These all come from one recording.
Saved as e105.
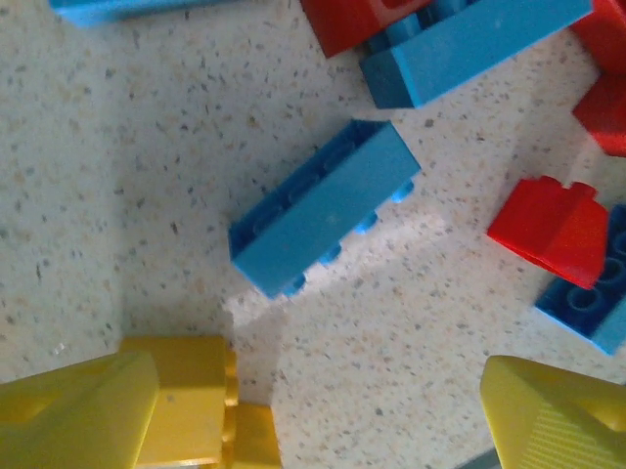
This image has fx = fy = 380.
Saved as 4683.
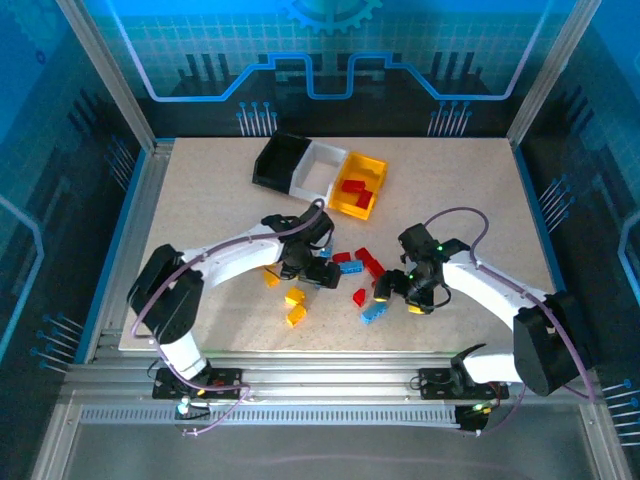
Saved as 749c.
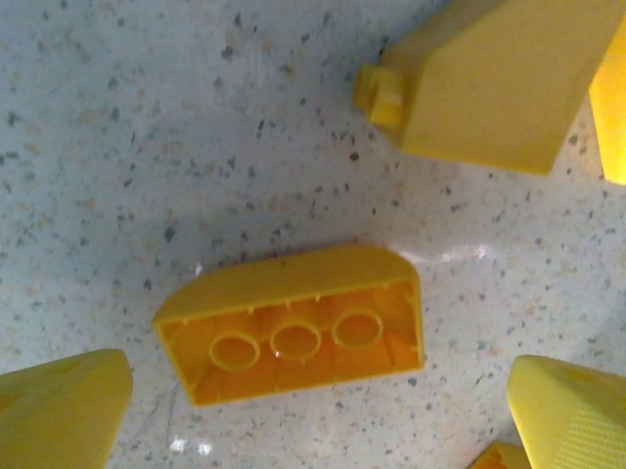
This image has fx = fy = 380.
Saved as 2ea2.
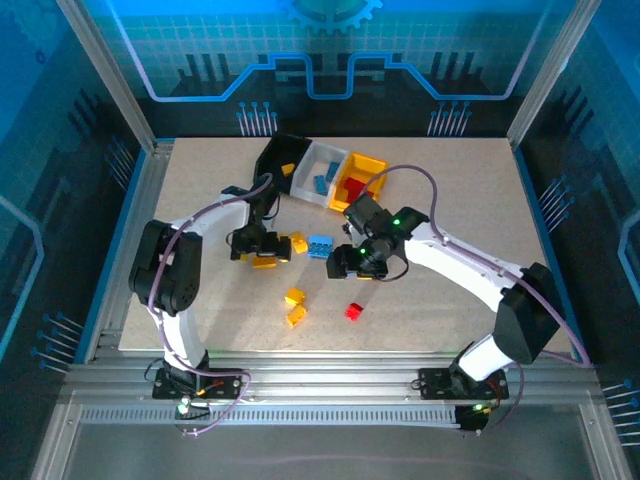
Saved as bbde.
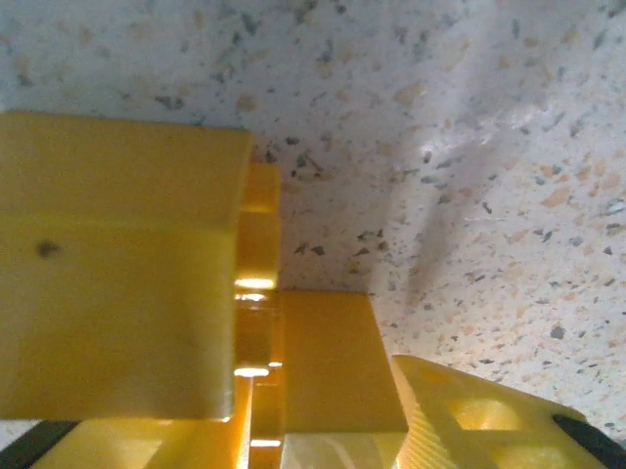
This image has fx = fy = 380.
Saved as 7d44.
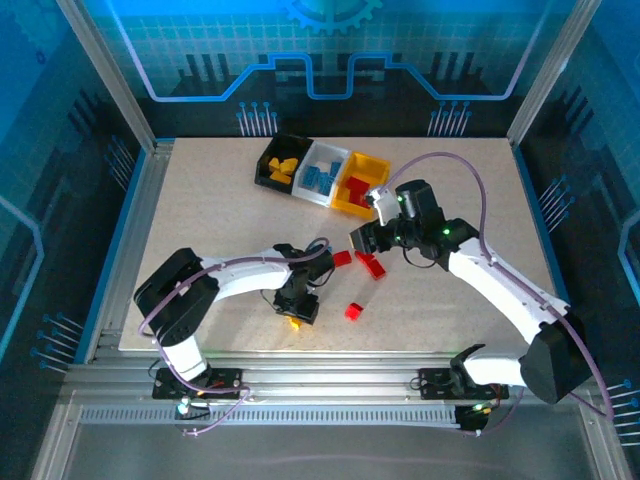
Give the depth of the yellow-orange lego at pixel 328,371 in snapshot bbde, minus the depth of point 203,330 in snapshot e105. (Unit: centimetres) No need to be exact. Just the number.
-9
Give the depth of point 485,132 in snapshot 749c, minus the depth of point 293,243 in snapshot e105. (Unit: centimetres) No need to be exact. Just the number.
-5
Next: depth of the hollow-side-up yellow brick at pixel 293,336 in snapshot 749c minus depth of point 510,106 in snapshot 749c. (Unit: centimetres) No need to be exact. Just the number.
4
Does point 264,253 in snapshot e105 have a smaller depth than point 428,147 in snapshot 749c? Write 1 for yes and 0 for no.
0
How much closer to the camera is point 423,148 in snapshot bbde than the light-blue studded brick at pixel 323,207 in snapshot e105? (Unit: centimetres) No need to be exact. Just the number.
5
